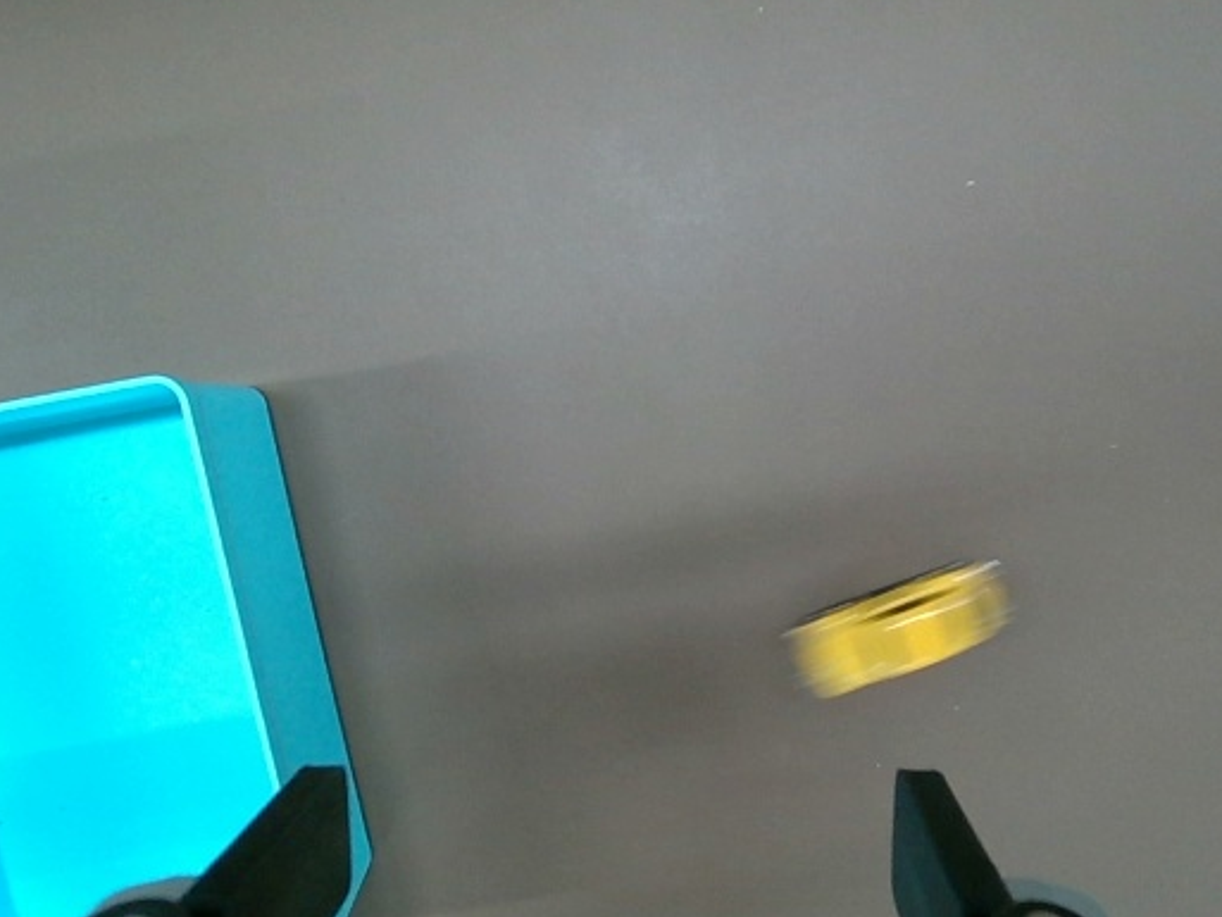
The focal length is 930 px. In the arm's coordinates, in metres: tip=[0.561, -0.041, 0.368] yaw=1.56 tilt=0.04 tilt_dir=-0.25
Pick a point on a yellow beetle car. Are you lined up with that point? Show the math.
Yellow beetle car: at (927, 618)
Spot straight below the gripper: (673, 462)
Gap right in the picture ≈ 0.141 m
Gap up in the picture ≈ -0.088 m
Picture right, in the arm's axes = (cos(yaw), sin(yaw)) = (cos(1.56), sin(1.56)) = (0.011, 1.000)
Picture up, in the arm's axes = (-sin(yaw), cos(yaw)) = (-1.000, 0.011)
Move = gap right · picture right + gap up · picture up = 0.141 · (0.011, 1.000) + (-0.088) · (-1.000, 0.011) = (0.090, 0.140) m
Goal = tip + move = (0.561, -0.041) + (0.090, 0.140) = (0.651, 0.099) m
Length of the move = √(0.090² + 0.140²) = 0.166 m
Lined up (within 0.02 m)? 0.166 ≥ 0.02, so no
